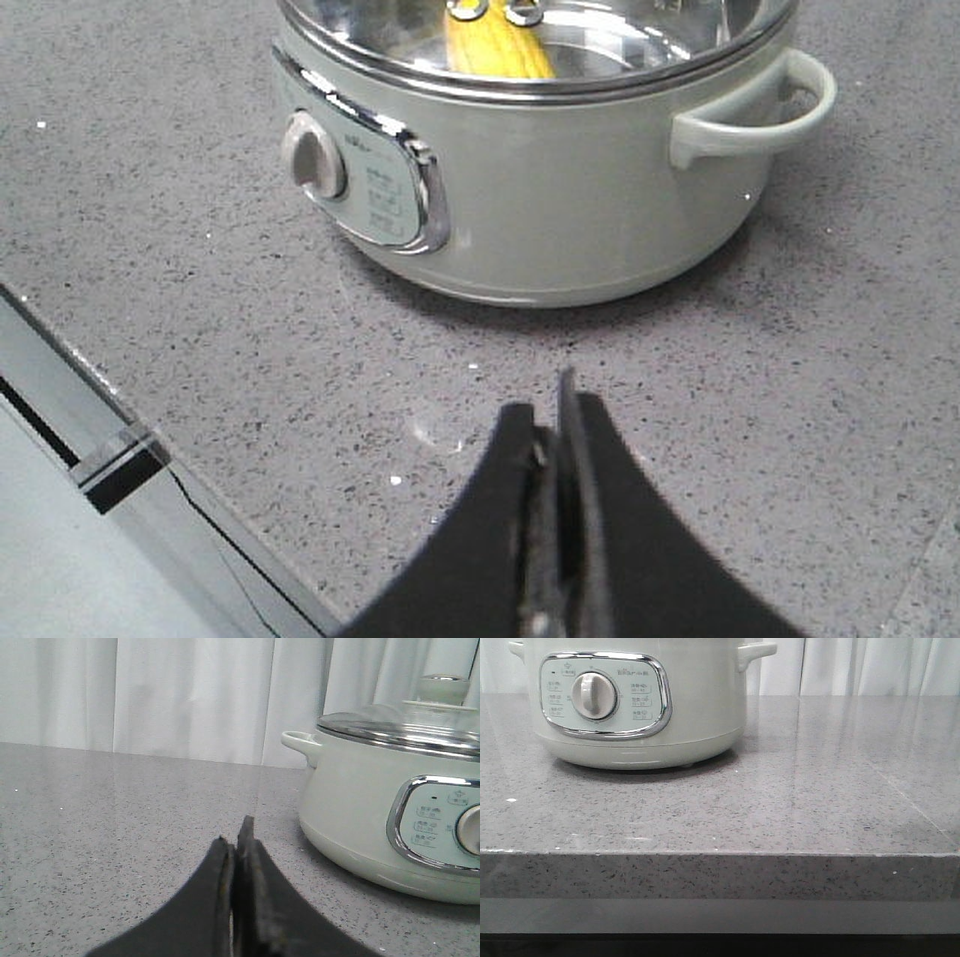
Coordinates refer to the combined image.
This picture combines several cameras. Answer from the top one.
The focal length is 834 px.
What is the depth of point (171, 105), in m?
0.528
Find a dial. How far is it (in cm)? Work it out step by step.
Location: (315, 156)
Edges: (286, 133), (345, 191)
Size in the image = √((345 - 286)² + (191 - 133)²) = 83 px
Actual size ≈ 3.4 cm
Distance from the camera = focal length × actual size / size in the image = 834 × 3.4 / 83 = 34.2 cm
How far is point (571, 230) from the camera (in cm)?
34.3
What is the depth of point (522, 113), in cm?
30.4
